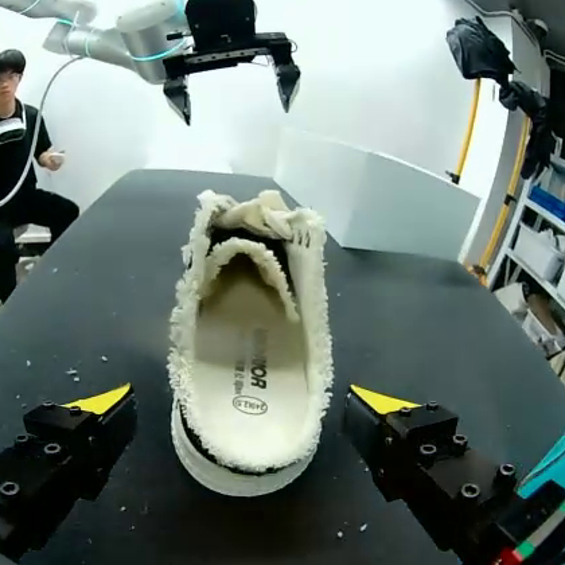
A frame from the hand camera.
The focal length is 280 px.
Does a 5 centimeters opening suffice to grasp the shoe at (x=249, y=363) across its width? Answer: No.
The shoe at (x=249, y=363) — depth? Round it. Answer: 0.16 meters.
